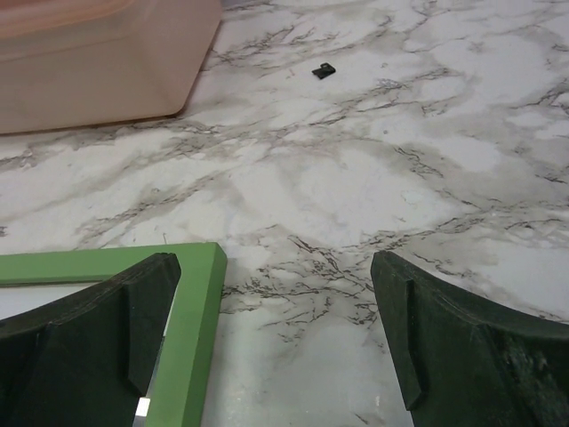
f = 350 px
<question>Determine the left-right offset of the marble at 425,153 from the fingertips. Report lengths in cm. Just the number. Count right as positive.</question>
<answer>10.7</answer>
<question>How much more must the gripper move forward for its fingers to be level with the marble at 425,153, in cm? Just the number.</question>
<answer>11.4</answer>
